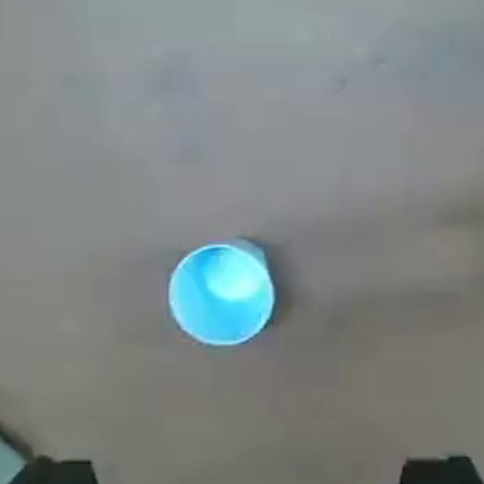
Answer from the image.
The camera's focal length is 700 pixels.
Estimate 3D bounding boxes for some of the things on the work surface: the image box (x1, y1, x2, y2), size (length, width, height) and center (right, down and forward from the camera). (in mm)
blue cup: [169, 239, 276, 346]; [80, 72, 70]; [-12, 37, 564] mm

